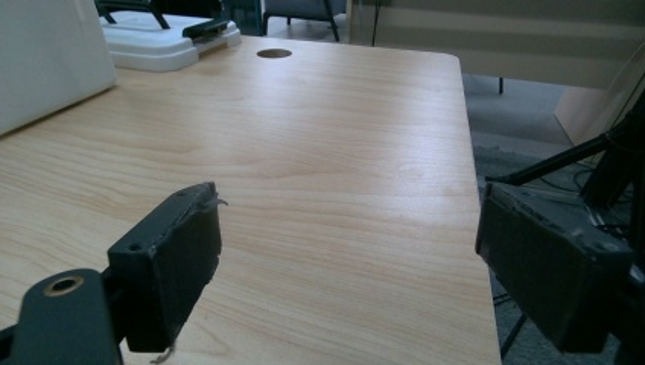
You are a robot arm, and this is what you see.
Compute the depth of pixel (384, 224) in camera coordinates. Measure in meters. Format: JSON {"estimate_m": 0.19}
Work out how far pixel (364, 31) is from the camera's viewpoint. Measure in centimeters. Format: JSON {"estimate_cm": 146}
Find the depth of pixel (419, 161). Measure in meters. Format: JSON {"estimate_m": 0.24}
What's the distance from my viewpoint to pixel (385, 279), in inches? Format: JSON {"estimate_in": 6}
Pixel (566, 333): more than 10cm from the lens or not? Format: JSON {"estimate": false}
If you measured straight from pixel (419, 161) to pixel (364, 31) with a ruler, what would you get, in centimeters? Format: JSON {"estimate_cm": 138}
